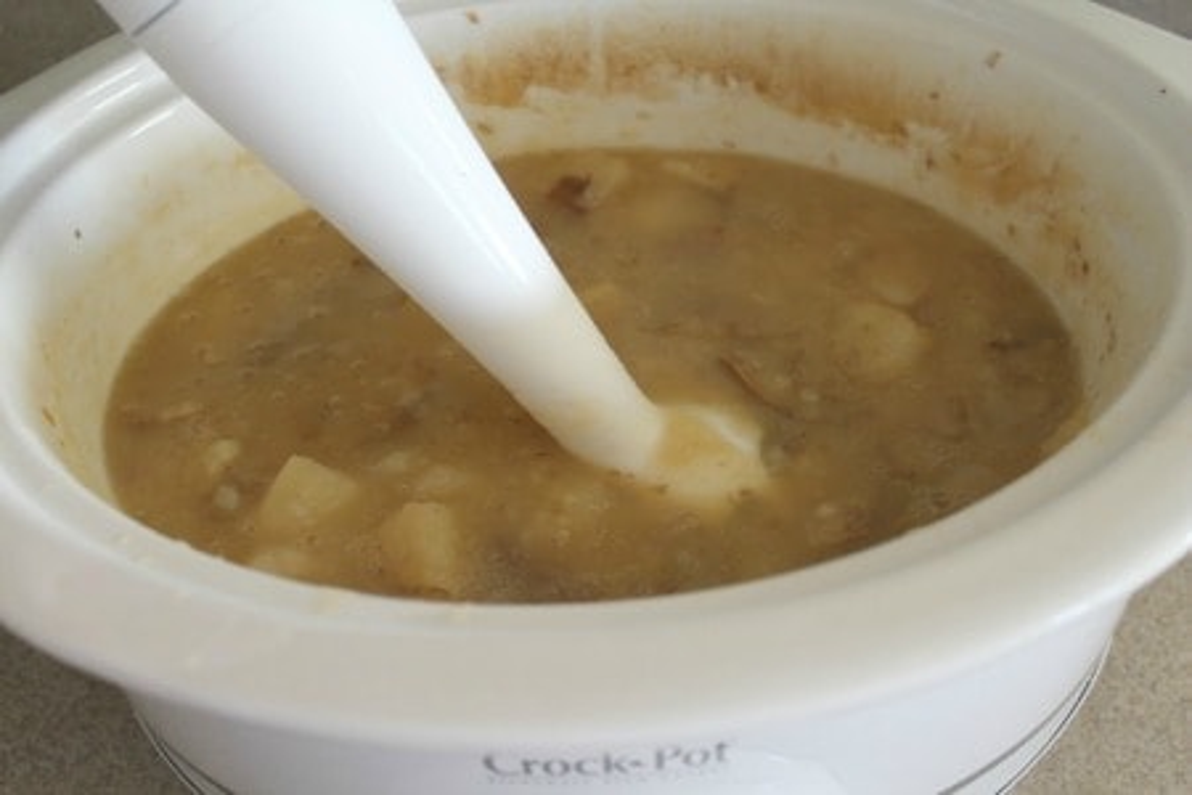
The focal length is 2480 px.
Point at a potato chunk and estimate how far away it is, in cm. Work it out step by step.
Pixel: (303, 499)
Edge pixels: (258, 523), (345, 475)
Size in pixels = √((345 − 258)² + (523 − 475)²) = 99 px
True size ≈ 2.4 cm
Depth = focal length × true size / size in pixels = 2480 × 2.4 / 99 = 60.1 cm
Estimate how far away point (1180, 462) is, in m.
0.499
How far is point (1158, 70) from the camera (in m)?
0.614
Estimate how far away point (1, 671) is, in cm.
64.4
